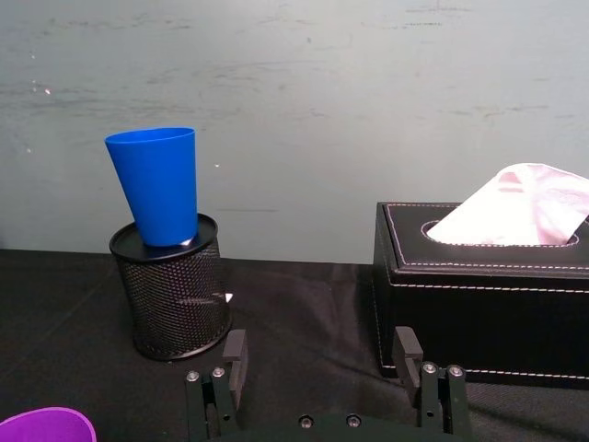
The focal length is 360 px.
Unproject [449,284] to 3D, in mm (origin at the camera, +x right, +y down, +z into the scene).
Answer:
(102, 41, 236)

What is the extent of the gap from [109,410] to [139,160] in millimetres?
179

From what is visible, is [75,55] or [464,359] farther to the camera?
[75,55]

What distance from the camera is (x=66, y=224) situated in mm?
811

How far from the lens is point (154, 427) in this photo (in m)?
0.243

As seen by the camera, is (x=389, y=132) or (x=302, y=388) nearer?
(x=302, y=388)

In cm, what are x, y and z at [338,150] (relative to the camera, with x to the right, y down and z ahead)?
(7.8, -12.5, 64.1)

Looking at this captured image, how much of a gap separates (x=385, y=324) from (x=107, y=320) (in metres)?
0.261

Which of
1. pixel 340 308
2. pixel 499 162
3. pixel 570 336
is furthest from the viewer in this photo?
pixel 499 162

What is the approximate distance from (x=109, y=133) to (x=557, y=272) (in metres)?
0.734

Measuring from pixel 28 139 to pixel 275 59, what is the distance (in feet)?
1.773

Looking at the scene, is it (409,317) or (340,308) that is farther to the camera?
(340,308)

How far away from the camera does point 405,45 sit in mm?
555

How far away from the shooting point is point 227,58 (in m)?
0.605

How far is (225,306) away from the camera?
33.2 centimetres

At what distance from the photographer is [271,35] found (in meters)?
0.580

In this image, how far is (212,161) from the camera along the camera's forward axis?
68.9cm

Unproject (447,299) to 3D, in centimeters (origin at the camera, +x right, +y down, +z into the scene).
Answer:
(10.2, 5.2, 24.0)

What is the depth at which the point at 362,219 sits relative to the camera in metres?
0.692

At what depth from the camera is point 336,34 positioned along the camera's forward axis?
1.850 ft

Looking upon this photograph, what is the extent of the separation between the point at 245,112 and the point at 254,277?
34.7 cm

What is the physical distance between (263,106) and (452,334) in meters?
0.496

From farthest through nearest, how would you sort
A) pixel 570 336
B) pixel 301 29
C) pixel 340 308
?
pixel 301 29 > pixel 340 308 > pixel 570 336
